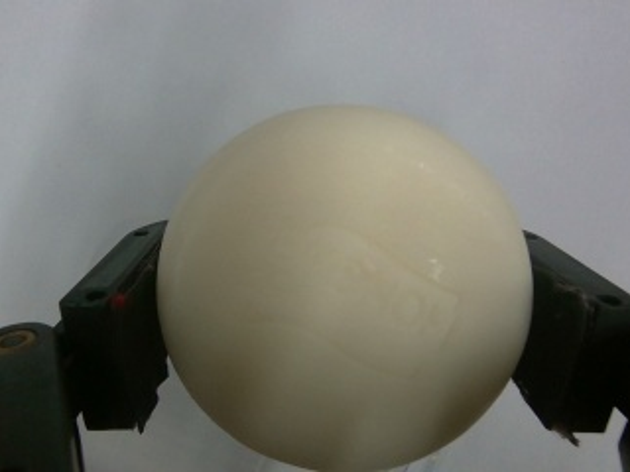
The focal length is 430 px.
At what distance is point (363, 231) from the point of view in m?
0.061

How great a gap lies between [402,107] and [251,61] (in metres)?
0.057

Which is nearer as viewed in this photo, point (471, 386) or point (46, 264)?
point (471, 386)

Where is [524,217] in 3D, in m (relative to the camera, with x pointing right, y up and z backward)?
(0.076, 0.007, -0.159)

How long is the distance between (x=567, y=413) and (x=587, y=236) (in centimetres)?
10.8

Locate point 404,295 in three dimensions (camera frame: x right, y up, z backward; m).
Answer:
(0.013, -0.008, -0.061)

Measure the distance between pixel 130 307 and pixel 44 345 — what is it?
0.014 meters

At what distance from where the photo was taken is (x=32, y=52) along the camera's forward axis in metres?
0.153

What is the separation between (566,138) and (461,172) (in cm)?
11.3

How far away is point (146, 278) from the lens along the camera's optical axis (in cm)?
7.6

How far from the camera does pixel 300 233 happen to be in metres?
0.061

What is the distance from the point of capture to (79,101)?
155 millimetres

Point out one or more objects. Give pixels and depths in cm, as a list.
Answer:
- cream ball (345, 286): 6.1 cm

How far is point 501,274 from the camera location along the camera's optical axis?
0.220 ft

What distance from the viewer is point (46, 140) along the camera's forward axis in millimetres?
156

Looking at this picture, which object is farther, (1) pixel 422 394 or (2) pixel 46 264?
(2) pixel 46 264

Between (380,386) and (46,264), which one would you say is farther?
(46,264)

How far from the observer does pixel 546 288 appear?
77 millimetres
